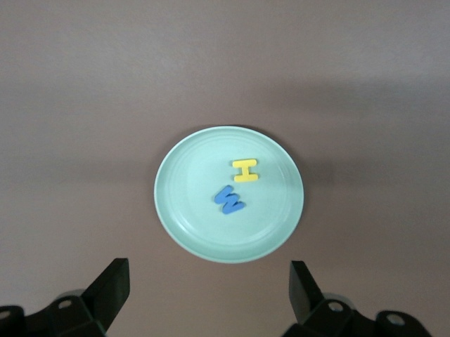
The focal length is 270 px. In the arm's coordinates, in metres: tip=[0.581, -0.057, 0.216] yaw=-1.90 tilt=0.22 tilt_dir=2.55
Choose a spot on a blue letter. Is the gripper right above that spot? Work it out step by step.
Blue letter: at (230, 199)
Spot straight below the gripper: (228, 170)
Offset right in the picture ≈ 0.002 m
Offset up in the picture ≈ -0.043 m
Picture right, in the arm's axes = (cos(yaw), sin(yaw)) = (cos(-1.90), sin(-1.90)) = (-0.323, -0.946)
Picture up, in the arm's axes = (-sin(yaw), cos(yaw)) = (0.946, -0.323)
Move = offset right × picture right + offset up × picture up = 0.002 × (-0.323, -0.946) + (-0.043) × (0.946, -0.323) = (-0.041, 0.012) m
New position = tip + move = (0.581, -0.057) + (-0.041, 0.012) = (0.540, -0.045) m
Distance to move = √((-0.041)² + 0.012²) = 0.043 m
Lined up (within 0.02 m)? 0.043 ≥ 0.02, so no
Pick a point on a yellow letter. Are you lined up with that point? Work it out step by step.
Yellow letter: at (245, 170)
Spot straight below the gripper: (228, 170)
Offset right in the picture ≈ 0.023 m
Offset up in the picture ≈ 0.000 m
Picture right, in the arm's axes = (cos(yaw), sin(yaw)) = (cos(-1.90), sin(-1.90)) = (-0.323, -0.946)
Picture up, in the arm's axes = (-sin(yaw), cos(yaw)) = (0.946, -0.323)
Move = offset right × picture right + offset up × picture up = 0.023 × (-0.323, -0.946) + 0.000 × (0.946, -0.323) = (-0.007, -0.022) m
New position = tip + move = (0.581, -0.057) + (-0.007, -0.022) = (0.574, -0.079) m
Distance to move = √((-0.007)² + (-0.022)²) = 0.023 m
Lined up (within 0.02 m)? 0.023 ≥ 0.02, so no
